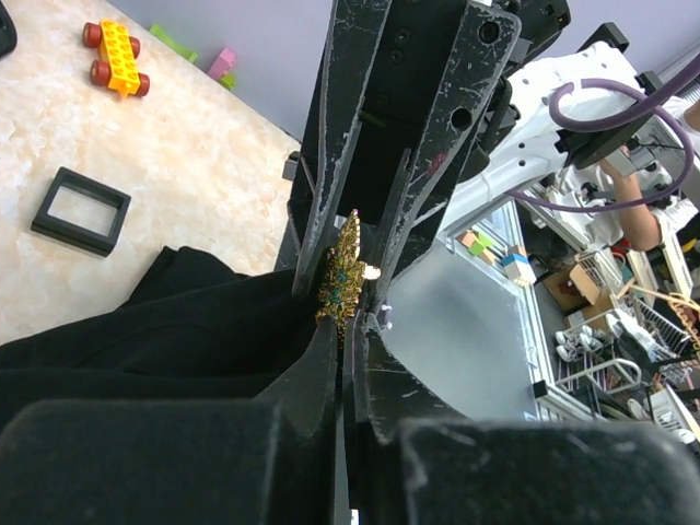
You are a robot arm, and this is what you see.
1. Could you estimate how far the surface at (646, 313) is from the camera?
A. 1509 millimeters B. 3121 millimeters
B.
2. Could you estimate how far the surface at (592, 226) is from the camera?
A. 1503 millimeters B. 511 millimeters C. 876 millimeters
A.
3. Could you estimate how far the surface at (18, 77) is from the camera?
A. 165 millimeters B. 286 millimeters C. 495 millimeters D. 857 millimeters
C.
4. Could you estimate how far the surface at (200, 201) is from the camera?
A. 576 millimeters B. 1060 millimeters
A.
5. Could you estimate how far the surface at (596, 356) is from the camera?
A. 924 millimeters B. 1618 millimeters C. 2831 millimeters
C.
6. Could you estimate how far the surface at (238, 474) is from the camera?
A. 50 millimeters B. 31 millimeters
B.
